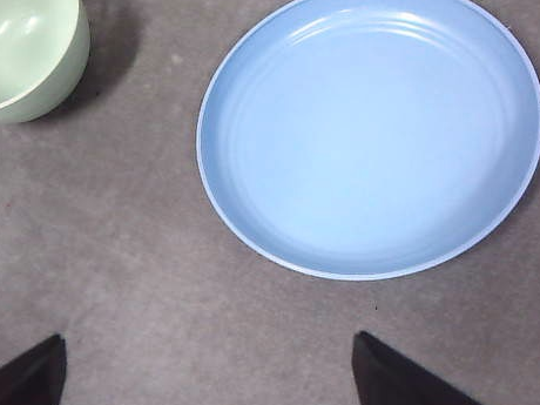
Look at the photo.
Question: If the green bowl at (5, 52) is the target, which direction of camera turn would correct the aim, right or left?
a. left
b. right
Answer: a

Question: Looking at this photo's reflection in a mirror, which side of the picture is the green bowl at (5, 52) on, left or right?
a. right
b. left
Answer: a

